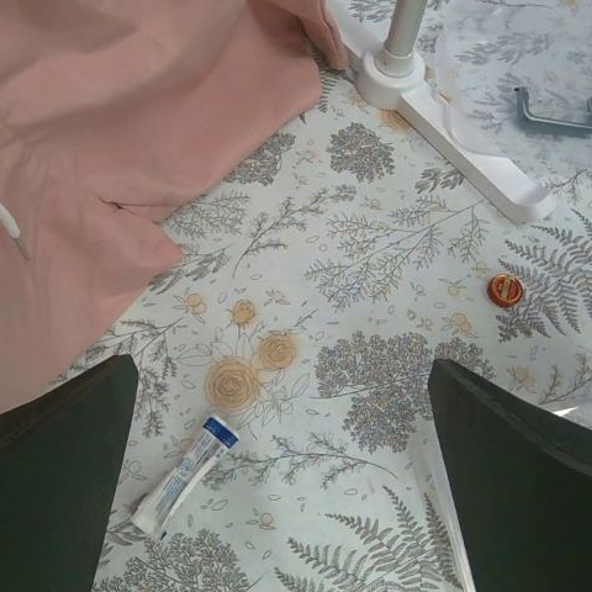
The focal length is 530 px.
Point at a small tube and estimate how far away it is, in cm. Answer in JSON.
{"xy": [215, 438], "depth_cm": 35.5}
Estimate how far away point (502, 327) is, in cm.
40.6
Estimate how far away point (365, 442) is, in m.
0.368
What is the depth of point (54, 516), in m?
0.098
